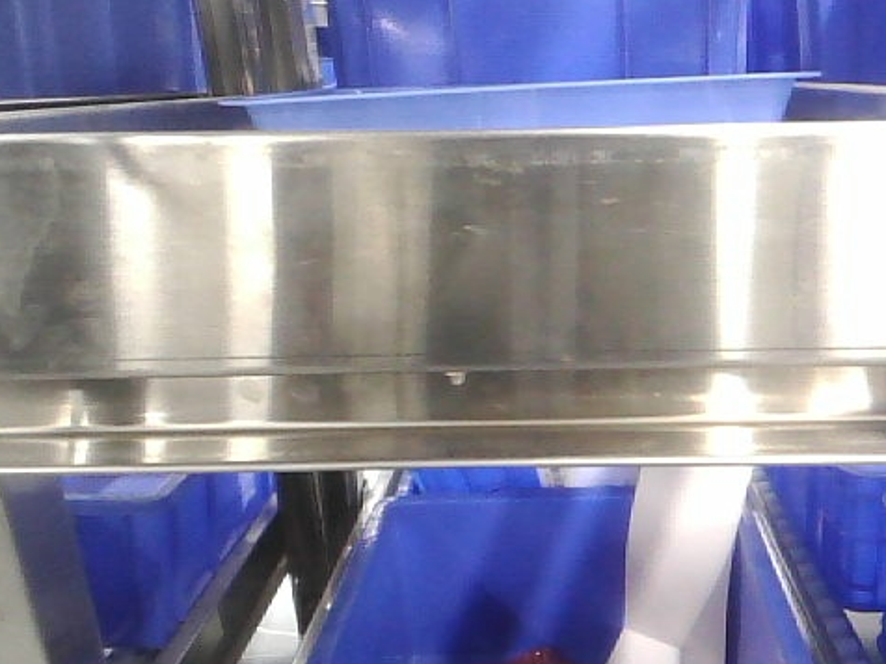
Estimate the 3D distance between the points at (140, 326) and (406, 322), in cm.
7.6
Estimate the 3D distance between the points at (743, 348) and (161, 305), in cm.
16.7
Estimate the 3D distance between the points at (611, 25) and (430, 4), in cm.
14.4
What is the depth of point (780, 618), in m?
0.686
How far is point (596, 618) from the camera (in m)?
0.896
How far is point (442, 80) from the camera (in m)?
0.741
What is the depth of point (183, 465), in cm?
27.7
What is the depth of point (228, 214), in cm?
25.4
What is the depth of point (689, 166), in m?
0.251
